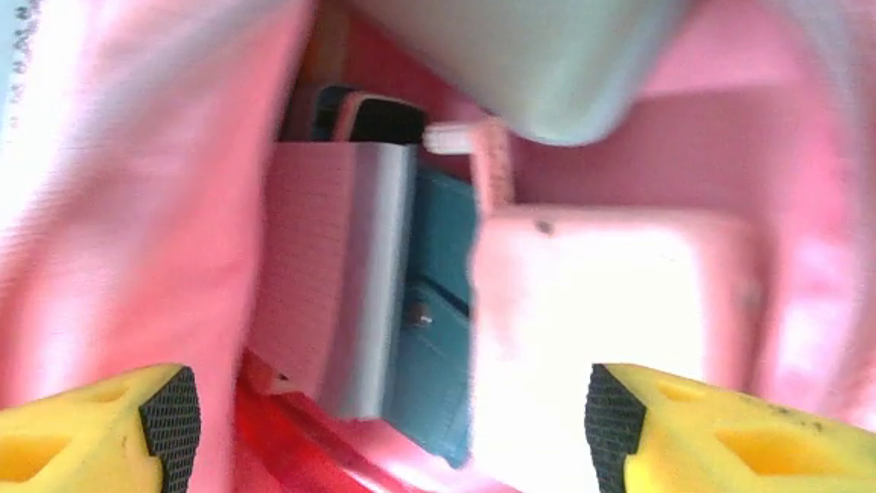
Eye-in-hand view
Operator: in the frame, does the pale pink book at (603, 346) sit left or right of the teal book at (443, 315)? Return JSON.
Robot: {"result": "right"}
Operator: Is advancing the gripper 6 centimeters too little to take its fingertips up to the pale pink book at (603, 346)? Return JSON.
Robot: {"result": false}
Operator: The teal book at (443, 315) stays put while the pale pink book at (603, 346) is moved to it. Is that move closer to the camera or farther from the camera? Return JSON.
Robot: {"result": "farther"}
